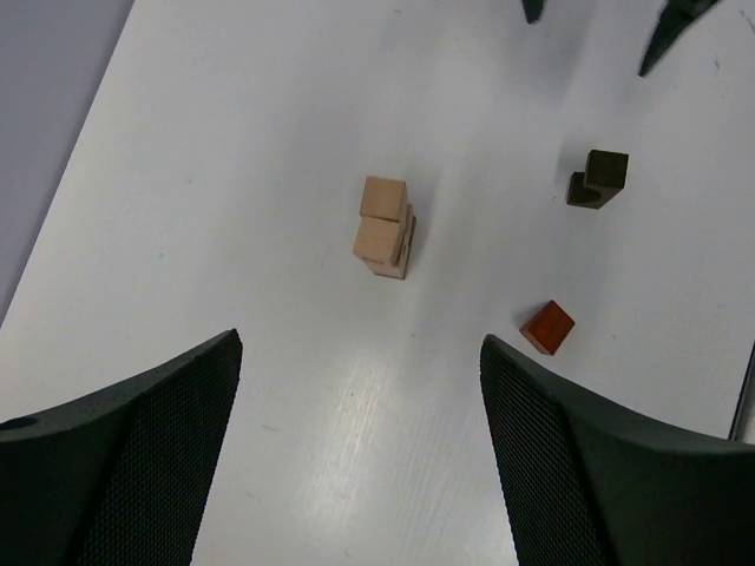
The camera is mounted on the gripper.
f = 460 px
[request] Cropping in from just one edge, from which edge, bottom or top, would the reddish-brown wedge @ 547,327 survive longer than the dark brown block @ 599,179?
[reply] top
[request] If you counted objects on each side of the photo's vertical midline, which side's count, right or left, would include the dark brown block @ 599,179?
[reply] right
